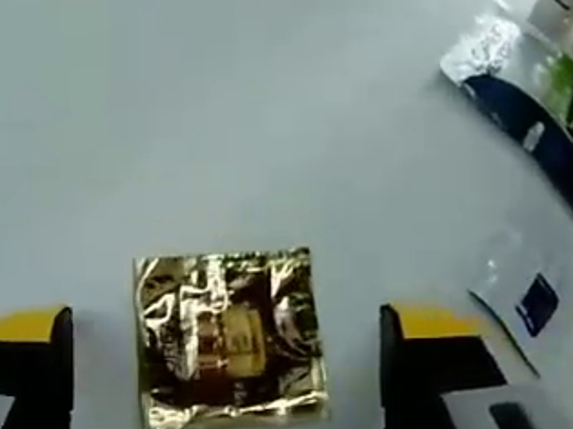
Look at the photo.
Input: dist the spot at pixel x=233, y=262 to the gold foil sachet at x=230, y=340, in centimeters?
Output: 2.8cm.
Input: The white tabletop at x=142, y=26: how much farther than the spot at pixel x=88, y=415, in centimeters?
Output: 5.7cm.
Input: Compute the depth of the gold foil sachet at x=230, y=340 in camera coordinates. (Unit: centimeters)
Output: 12.9cm.
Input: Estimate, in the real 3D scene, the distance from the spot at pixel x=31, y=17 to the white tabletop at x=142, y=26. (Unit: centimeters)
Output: 7.3cm.
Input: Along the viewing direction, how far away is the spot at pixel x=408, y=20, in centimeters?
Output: 19.5cm.
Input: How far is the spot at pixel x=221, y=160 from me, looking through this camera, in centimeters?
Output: 15.0cm.
